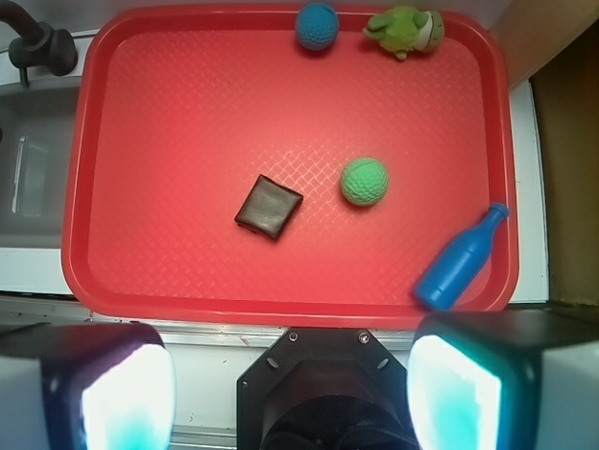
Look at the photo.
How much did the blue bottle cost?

I can't tell the bottle's price from a photo.

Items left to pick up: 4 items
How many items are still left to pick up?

There are 4 items left to pick up.

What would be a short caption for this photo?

Small objects on a tray

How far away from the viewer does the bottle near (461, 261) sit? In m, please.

0.275 m

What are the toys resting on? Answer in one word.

Tray

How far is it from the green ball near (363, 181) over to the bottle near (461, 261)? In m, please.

0.110 m

